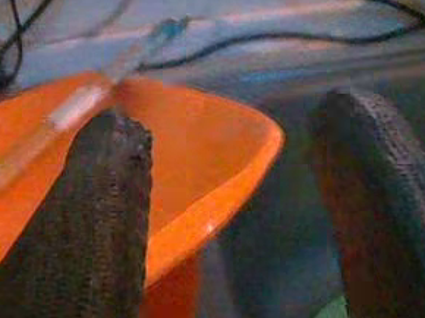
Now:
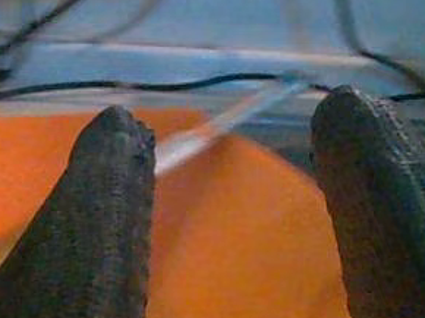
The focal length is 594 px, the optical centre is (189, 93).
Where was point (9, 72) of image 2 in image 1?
[13, 77]
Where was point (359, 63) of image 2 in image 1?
[348, 6]
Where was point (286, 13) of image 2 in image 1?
out of view
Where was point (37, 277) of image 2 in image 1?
on the gripper
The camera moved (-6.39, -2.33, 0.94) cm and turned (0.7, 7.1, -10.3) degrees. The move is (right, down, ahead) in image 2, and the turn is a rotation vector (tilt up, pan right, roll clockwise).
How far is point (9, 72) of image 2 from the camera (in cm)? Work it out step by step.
Same point in image 1: (13, 77)
Lens distortion: small
With the camera's turn undone = (13, 77) rotated by (-0.7, -7.1, 10.3) degrees = (-65, 44)
Parallax in x = -65 - 9 = -74 px
Pixels from centre = -65 - 189 = -254 px
Depth = (focal length · move right - pixels from centre · move ahead) / parallax = (594 · (-6.39) - (-254) · 0.94) / (-74) = (-3795.66 - (-238.76)) / (-74) = -3556.9 / (-74) = 48.1 cm
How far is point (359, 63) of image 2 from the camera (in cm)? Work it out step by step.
Same point in image 1: (348, 6)
Lens distortion: small
With the camera's turn undone = (348, 6) rotated by (-0.7, -7.1, 10.3) degrees = (283, 38)
Parallax in x = 283 - 359 = -76 px
Pixels from centre = 283 - 189 = 94 px
Depth = (focal length · move right - pixels from centre · move ahead) / parallax = (594 · (-6.39) - 94 · 0.94) / (-76) = (-3795.66 - 88.36) / (-76) = -3884.02 / (-76) = 51.1 cm
